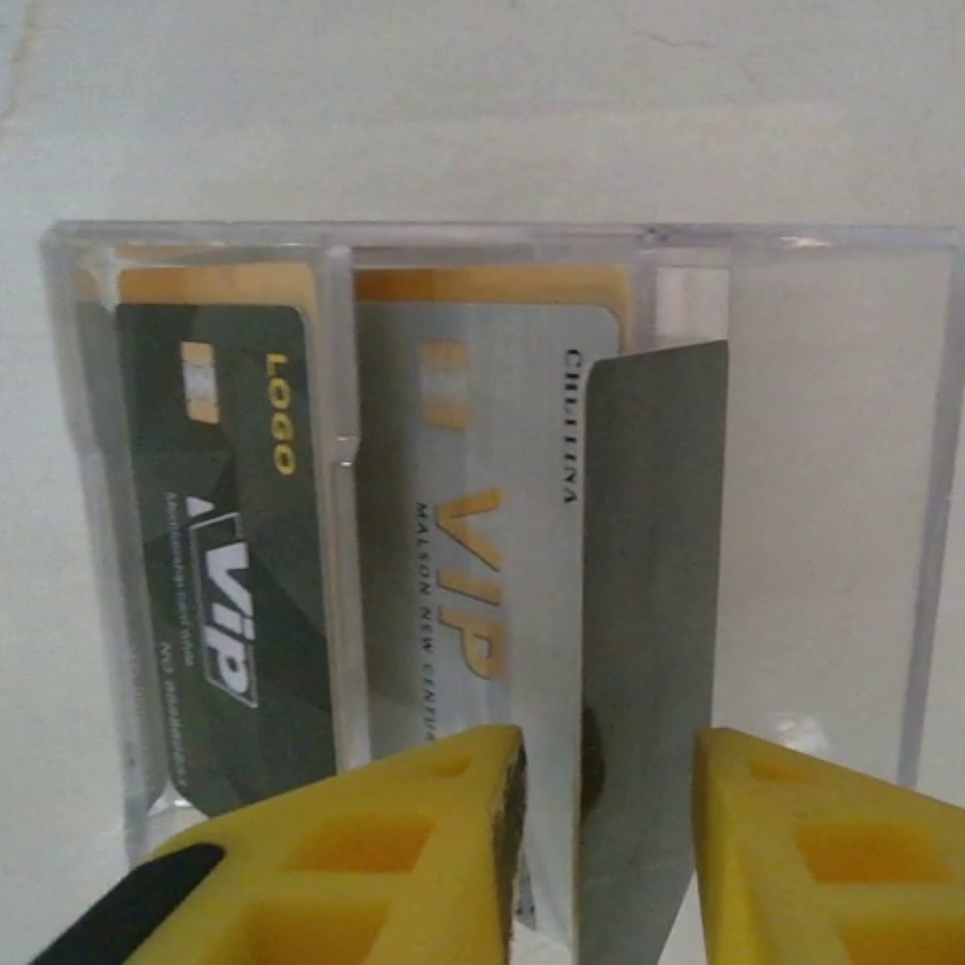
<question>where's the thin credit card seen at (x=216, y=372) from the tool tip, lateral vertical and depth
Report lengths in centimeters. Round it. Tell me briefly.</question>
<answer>Estimate: 5 cm left, 4 cm up and 3 cm forward.</answer>
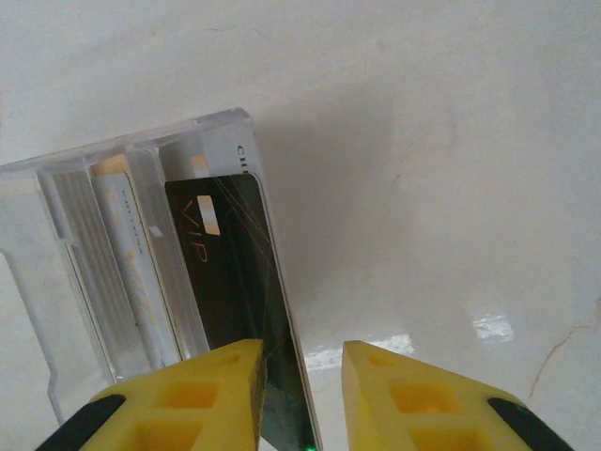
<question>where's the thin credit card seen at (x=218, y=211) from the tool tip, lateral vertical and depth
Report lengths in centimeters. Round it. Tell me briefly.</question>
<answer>Estimate: 2 cm left, 3 cm up and 2 cm forward.</answer>
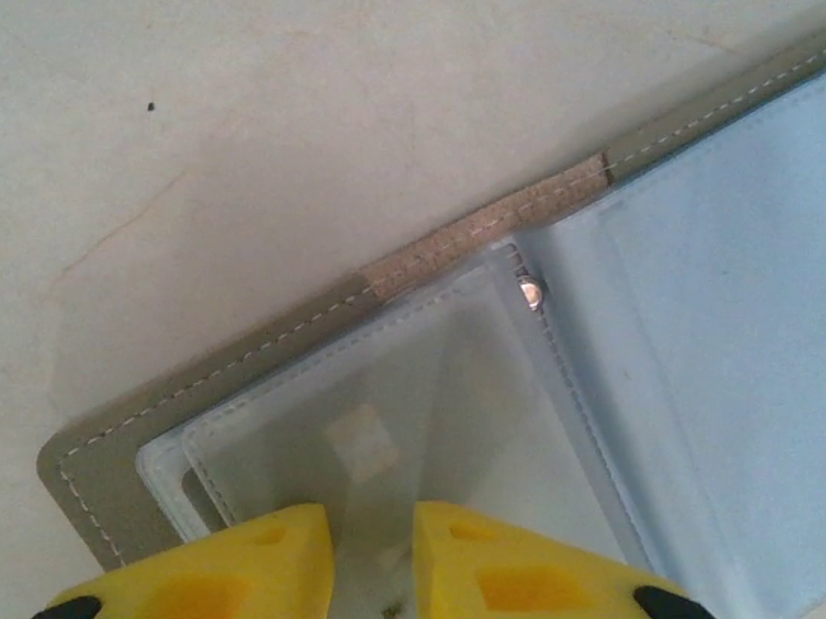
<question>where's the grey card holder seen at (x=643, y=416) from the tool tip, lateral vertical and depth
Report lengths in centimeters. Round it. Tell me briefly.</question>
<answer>Estimate: 5 cm right, 1 cm up and 2 cm forward.</answer>
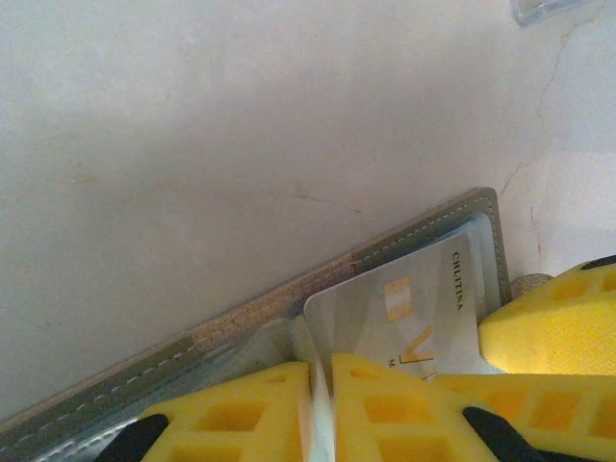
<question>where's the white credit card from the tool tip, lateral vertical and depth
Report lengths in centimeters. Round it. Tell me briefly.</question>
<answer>Estimate: 2 cm right, 1 cm up and 0 cm forward.</answer>
